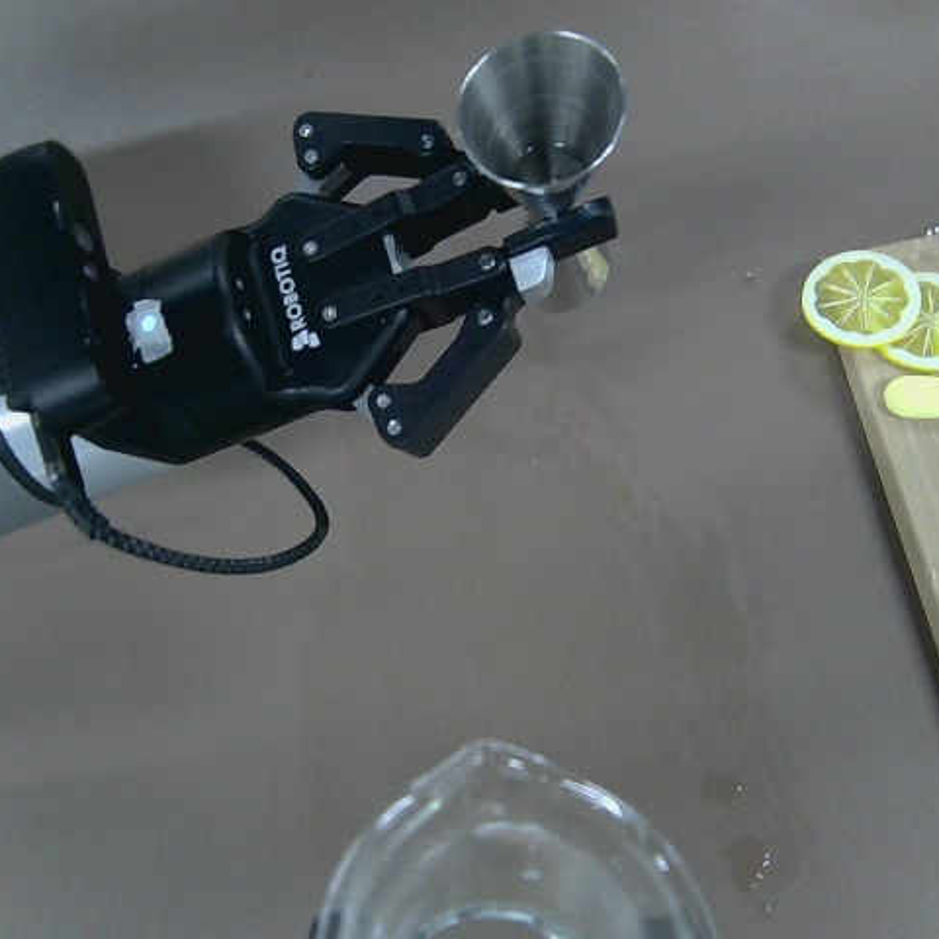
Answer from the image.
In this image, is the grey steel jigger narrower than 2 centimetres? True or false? false
